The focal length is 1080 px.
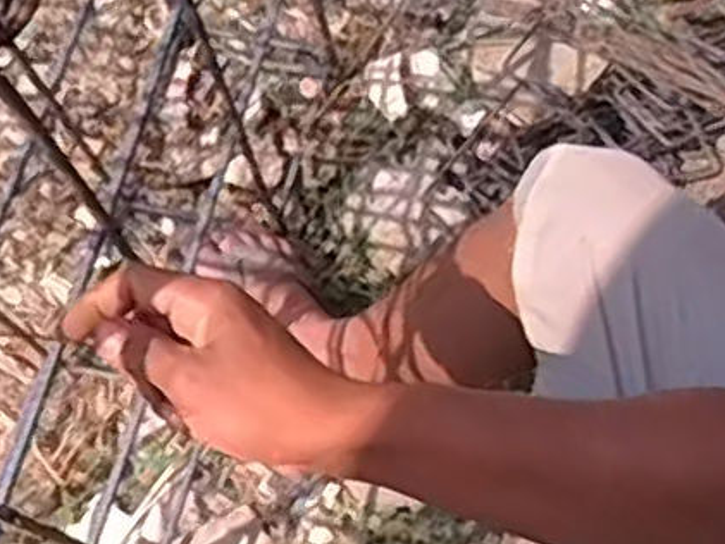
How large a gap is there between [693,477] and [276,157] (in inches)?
28.40

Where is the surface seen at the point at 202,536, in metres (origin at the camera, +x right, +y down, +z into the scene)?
(-0.150, 0.248, 1.007)

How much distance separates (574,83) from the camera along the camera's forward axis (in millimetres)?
1148

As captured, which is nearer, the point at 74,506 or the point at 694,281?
the point at 694,281

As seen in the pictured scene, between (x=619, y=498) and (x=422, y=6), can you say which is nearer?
(x=619, y=498)

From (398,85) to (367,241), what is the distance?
17.1 centimetres

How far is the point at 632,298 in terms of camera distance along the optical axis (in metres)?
0.635

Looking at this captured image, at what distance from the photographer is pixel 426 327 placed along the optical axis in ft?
2.703

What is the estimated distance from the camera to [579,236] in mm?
652

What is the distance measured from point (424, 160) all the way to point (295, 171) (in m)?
0.134

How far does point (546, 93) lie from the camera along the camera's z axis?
1.144 m

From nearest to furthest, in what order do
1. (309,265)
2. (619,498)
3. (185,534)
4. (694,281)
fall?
1. (619,498)
2. (694,281)
3. (185,534)
4. (309,265)

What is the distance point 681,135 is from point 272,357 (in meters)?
0.737

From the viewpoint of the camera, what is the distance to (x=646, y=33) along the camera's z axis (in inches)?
45.70

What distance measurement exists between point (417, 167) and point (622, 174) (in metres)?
0.478

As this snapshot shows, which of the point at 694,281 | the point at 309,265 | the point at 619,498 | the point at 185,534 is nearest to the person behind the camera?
the point at 619,498

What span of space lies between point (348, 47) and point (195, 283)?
28.32 inches

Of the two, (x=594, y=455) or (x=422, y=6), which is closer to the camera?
(x=594, y=455)

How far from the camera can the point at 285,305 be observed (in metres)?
0.994

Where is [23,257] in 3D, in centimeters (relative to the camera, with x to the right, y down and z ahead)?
(-35.0, -1.5, 111.9)

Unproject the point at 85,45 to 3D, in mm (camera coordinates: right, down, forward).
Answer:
(-305, -249, 1203)

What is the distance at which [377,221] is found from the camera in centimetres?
111.1

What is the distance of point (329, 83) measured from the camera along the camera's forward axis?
3.850 feet
